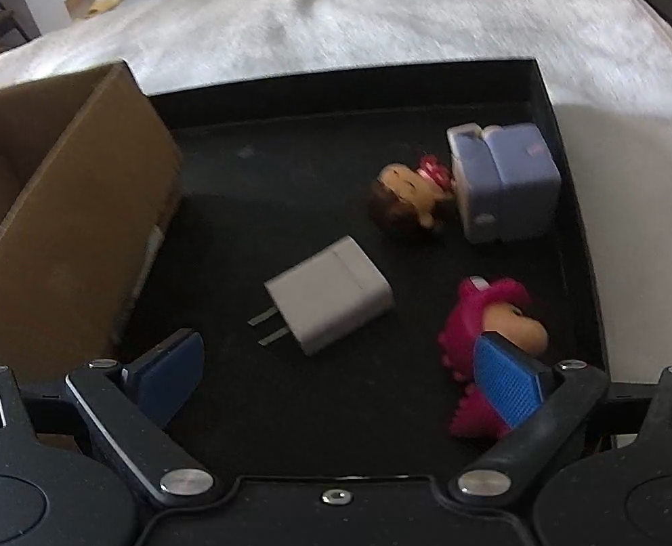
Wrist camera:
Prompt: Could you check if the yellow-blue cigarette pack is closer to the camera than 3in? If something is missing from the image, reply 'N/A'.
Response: N/A

Prompt: Give the depth of the brown-haired doll relative to the camera. Reply in plain English. If something is missing from the image, reply 'N/A'.
Response: About 8.9in from the camera.

Prompt: Point to a lavender block, then give the depth in inches. If something is missing from the image, reply 'N/A'.
Response: (506, 182), 8.0in

Prompt: Estimate the distance from the camera to the black tray at (323, 87). Reply in plain English. If something is missing from the image, reply 'N/A'.
Response: Depth: 12.0in.

Prompt: white plug adapter visible?
Response: Yes.

